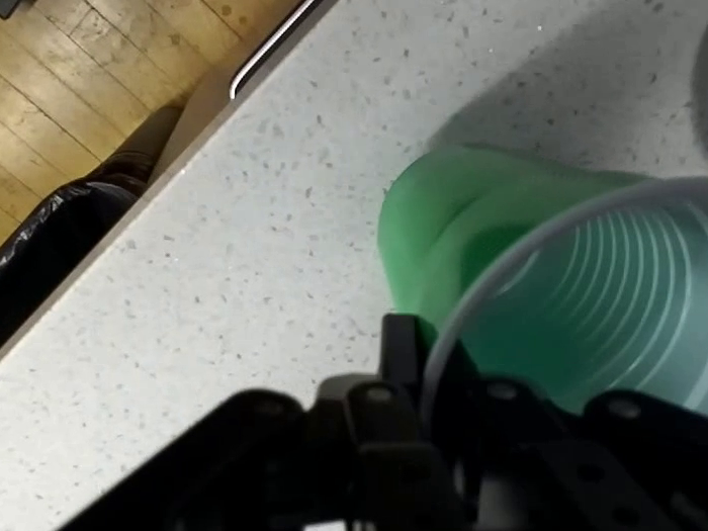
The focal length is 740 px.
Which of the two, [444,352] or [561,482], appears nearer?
[561,482]

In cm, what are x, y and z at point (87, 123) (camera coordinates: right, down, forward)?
(-41.8, -22.2, 112.6)

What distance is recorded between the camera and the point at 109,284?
0.288 meters

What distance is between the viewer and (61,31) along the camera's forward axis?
1065 millimetres

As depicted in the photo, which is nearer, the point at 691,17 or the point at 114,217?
the point at 691,17

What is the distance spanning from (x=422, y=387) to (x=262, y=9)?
3.398 ft

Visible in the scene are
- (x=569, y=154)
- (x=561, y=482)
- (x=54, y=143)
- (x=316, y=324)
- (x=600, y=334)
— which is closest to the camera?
(x=561, y=482)

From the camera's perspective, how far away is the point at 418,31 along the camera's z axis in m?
0.258

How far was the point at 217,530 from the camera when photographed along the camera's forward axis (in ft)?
0.347

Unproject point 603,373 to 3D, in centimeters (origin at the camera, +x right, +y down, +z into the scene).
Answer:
(7.0, 3.1, 21.8)

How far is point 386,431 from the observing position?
0.375 ft

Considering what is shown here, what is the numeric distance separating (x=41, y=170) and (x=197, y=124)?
551 millimetres

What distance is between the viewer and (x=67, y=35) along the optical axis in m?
1.069

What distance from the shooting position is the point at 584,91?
10.74 inches

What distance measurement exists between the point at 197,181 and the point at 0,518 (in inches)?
7.76

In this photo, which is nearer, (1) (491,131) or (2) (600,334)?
(2) (600,334)

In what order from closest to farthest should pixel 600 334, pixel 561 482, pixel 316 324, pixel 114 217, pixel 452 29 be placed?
pixel 561 482 < pixel 600 334 < pixel 452 29 < pixel 316 324 < pixel 114 217

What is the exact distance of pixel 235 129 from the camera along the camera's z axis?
0.874 ft

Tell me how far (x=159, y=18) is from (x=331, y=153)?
0.905 m

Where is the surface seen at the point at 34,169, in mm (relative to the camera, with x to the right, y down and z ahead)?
(-515, -156, 1149)

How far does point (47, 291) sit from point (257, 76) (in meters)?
0.515

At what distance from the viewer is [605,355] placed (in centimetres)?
22.0
